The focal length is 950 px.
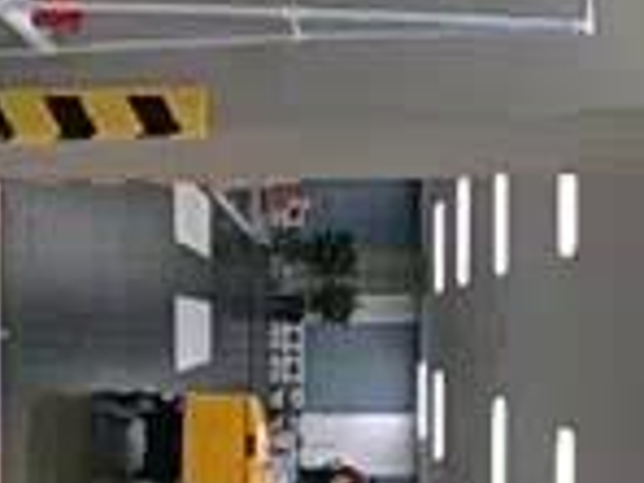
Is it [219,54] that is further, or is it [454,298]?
[454,298]

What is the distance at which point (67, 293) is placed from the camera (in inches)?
151.99

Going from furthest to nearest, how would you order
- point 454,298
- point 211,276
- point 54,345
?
point 454,298
point 211,276
point 54,345

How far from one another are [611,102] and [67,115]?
1.16 meters

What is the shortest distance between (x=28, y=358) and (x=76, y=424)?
0.74 meters

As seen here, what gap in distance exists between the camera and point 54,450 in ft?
11.84

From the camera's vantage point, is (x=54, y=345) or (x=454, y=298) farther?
(x=454, y=298)

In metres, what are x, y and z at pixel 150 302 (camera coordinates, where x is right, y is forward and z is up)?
(-1.051, 5.666, -0.375)

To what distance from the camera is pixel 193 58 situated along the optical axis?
2.08 m

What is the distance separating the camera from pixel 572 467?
240.85 inches

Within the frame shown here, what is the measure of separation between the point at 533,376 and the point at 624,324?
2.26 m

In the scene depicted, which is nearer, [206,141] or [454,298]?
[206,141]

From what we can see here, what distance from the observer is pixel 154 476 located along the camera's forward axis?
4738 mm

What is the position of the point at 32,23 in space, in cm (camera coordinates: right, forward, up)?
(-57.8, 188.5, 42.9)

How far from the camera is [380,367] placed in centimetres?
1125.5

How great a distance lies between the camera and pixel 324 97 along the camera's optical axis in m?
2.08

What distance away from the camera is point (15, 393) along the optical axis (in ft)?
10.38

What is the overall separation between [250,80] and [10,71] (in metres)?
0.52

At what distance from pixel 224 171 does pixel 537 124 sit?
2.977 feet

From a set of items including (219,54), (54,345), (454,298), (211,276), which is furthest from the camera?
(454,298)

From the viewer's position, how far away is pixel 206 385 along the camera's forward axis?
805.0cm

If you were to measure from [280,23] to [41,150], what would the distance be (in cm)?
74.5

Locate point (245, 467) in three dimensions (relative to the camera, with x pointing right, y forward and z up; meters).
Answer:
(-0.387, 4.638, -1.140)
